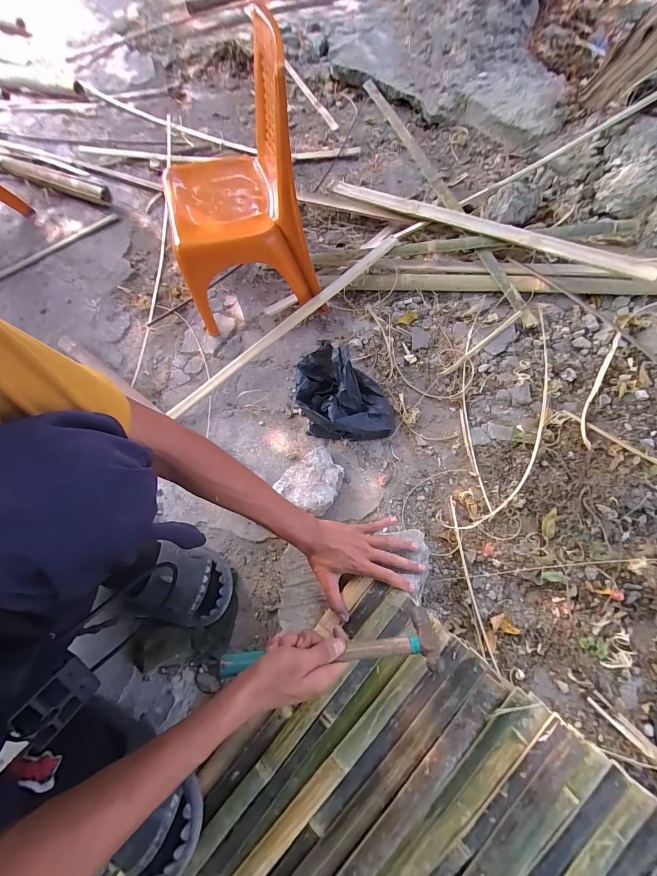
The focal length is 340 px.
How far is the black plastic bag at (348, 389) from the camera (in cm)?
68.1
